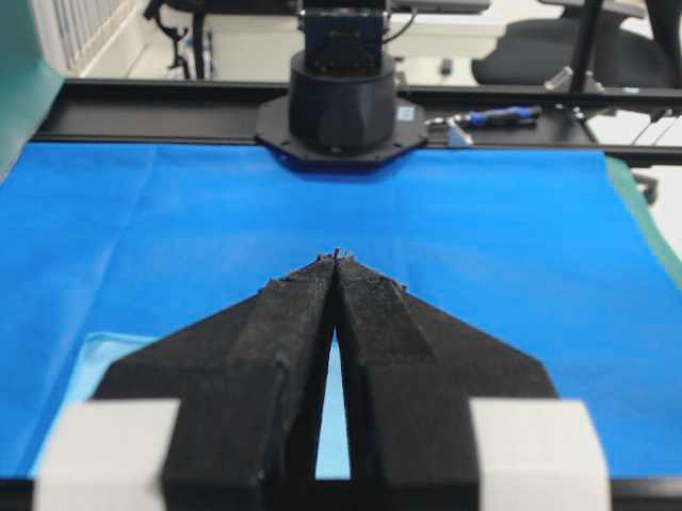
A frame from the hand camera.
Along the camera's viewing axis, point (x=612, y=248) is 0.67 meters out.
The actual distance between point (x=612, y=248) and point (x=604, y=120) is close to 0.34 meters.
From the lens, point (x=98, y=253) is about 0.65 meters away.
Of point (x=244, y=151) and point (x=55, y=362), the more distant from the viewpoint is point (x=244, y=151).
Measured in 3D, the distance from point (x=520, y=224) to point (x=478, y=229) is 0.05 meters.
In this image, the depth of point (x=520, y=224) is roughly 0.70 meters.
